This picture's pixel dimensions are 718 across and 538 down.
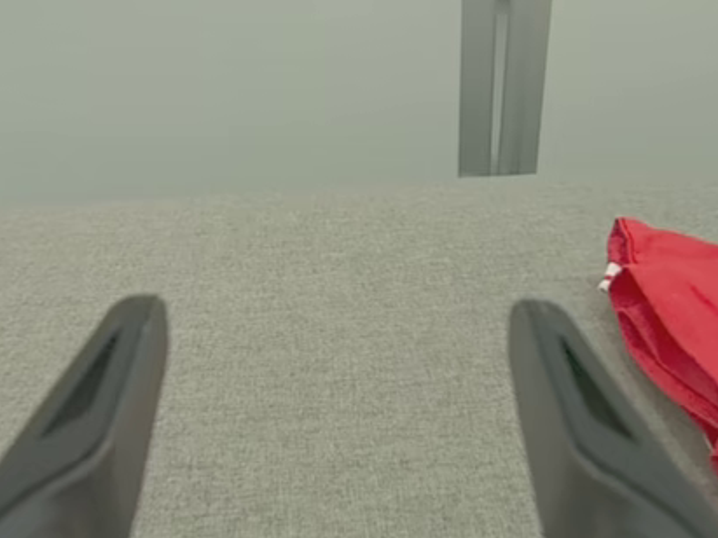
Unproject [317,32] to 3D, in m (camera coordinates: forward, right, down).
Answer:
(0.780, -0.038, -0.217)

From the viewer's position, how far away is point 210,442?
0.299 meters

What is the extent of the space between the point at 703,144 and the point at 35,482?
2.849 feet

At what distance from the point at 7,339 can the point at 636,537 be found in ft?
1.107

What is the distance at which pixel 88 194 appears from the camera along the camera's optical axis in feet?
2.744

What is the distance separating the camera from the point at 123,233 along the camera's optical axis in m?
0.457

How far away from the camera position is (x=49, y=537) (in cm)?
7.0

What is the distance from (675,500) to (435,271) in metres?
0.320

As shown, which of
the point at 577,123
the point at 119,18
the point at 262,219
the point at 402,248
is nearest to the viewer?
the point at 402,248

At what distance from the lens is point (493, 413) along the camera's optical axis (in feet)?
1.011

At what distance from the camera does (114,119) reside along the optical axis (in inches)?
31.67

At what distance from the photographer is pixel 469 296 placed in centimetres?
38.0

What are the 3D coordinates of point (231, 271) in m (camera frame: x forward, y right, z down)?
(0.407, -0.061, 0.001)

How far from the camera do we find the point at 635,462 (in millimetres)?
85

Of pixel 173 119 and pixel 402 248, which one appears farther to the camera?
pixel 173 119

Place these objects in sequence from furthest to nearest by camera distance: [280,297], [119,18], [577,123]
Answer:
[577,123]
[119,18]
[280,297]

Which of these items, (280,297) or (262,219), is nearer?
(280,297)

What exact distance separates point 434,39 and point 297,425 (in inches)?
22.15

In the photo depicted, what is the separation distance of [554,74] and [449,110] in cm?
10.1

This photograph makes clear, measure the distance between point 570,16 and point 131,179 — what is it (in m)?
0.439

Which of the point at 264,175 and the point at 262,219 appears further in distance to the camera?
the point at 264,175

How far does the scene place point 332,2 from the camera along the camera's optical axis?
769mm

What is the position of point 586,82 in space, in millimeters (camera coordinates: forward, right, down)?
(812, 212, -175)
